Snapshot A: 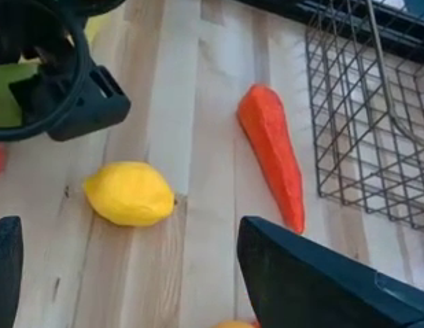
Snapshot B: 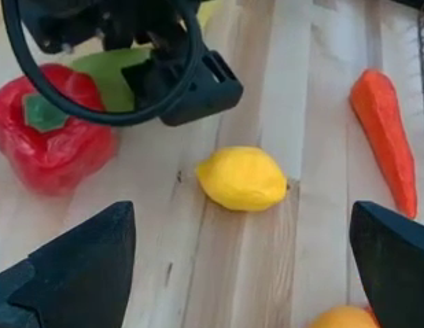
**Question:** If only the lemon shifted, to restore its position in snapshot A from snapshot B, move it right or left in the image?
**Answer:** left

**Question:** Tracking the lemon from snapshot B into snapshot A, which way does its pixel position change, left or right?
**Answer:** left

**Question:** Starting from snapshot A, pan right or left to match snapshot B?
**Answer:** left

